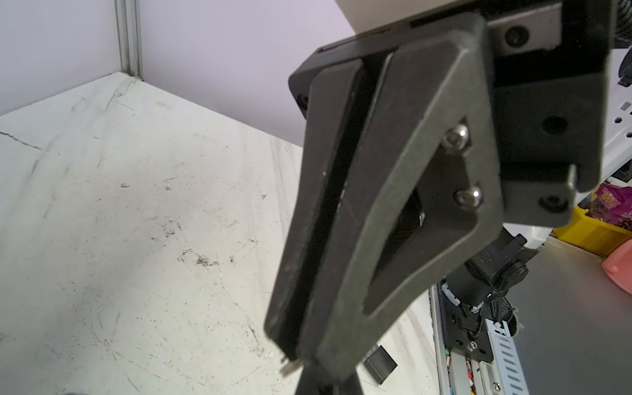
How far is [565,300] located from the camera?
0.560 m

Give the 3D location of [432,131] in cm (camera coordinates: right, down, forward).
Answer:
(2.8, -1.5, 7.2)

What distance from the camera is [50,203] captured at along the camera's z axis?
40.3 cm

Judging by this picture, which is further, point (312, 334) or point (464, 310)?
point (464, 310)

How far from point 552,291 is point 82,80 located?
1.007 meters

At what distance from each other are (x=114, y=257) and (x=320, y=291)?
390 mm

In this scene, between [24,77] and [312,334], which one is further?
[24,77]

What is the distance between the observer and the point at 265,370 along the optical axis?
1.082ft

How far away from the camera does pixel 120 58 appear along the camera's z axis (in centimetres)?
70.5

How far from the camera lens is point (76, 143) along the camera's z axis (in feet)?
1.607

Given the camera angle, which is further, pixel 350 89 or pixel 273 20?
pixel 273 20

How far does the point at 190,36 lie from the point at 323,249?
729 millimetres

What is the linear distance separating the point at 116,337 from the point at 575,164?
38.4 centimetres

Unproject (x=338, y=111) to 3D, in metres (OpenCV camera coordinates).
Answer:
(0.007, -0.024, 0.090)

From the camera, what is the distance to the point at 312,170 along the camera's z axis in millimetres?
87

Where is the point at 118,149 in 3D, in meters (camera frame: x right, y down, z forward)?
(-0.317, -0.073, 0.509)

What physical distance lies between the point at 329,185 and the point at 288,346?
39 mm

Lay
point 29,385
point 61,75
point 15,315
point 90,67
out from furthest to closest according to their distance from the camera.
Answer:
point 90,67 → point 61,75 → point 15,315 → point 29,385

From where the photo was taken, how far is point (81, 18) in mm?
583

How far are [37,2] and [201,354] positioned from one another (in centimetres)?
57.4

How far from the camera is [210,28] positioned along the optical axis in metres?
0.650

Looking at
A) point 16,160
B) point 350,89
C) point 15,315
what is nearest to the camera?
point 350,89

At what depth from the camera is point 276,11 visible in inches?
23.89
